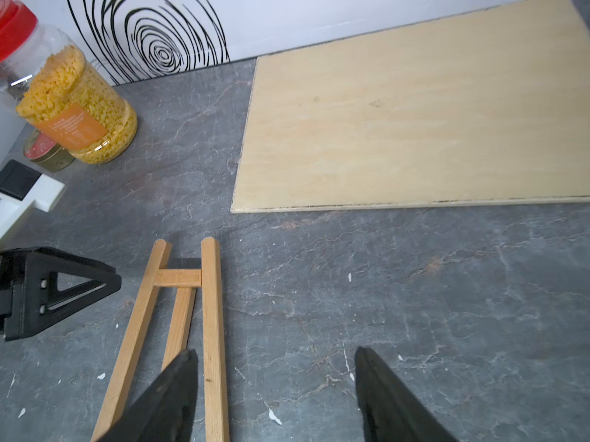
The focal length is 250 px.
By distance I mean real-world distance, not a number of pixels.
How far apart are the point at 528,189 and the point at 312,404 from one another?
0.301 m

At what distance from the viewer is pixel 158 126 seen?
0.448 m

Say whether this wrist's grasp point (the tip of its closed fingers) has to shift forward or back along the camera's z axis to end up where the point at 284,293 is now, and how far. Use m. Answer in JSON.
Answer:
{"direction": "forward", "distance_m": 0.192}

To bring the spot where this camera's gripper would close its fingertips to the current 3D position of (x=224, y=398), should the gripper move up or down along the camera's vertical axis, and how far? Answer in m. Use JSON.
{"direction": "down", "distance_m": 0.113}

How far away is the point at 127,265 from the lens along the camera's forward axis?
0.343m

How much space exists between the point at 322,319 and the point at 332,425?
86 mm

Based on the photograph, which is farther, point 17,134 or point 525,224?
point 17,134

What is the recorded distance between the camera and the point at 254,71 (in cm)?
45.2

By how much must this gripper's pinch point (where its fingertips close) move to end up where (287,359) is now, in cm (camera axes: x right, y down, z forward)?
(-0.2, 8.5, 16.5)

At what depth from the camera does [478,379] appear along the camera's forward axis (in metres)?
0.227

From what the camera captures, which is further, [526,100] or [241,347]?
[526,100]

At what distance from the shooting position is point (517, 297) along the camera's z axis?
246mm

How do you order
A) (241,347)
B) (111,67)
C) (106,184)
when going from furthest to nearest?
(111,67), (106,184), (241,347)

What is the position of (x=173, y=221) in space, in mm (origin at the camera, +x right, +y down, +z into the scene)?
(-182, 0, 357)

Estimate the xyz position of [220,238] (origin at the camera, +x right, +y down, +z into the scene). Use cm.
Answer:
(-10.3, 2.2, 33.2)

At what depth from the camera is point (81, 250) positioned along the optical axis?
1.216 ft

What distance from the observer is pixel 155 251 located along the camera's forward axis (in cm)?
30.4

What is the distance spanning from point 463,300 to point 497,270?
0.044 meters

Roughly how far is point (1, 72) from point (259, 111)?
34.1cm

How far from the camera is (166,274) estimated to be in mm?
290

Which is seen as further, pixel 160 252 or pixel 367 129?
pixel 367 129

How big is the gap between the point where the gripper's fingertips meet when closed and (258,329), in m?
0.196

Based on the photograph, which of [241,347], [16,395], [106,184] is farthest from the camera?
[106,184]

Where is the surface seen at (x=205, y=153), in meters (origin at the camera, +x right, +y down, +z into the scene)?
(-0.148, -0.104, 0.398)

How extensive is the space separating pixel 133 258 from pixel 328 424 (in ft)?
1.039

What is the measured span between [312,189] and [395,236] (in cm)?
11.2

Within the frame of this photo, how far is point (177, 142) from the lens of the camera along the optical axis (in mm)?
421
